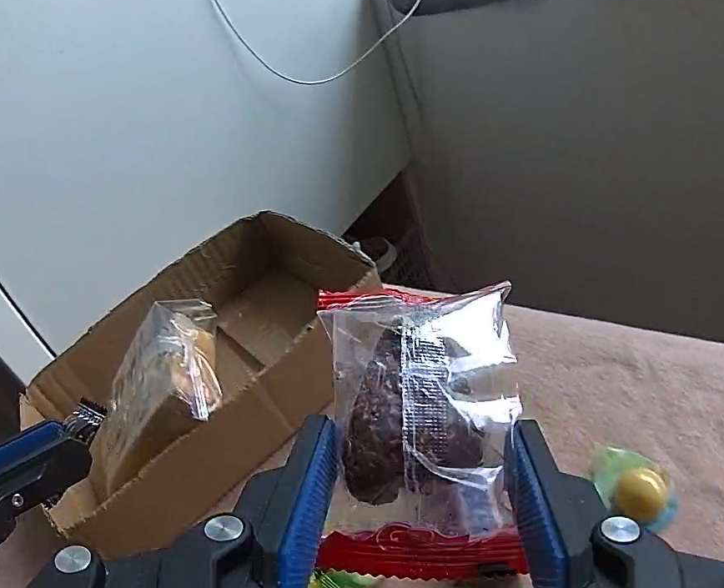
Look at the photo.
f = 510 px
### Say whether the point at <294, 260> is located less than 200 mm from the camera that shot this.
no

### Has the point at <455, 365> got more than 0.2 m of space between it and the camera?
no

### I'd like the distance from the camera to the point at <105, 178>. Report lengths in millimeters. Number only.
425

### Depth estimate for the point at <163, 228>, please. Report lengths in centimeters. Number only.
49.2

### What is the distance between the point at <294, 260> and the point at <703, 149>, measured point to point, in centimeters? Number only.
53.7

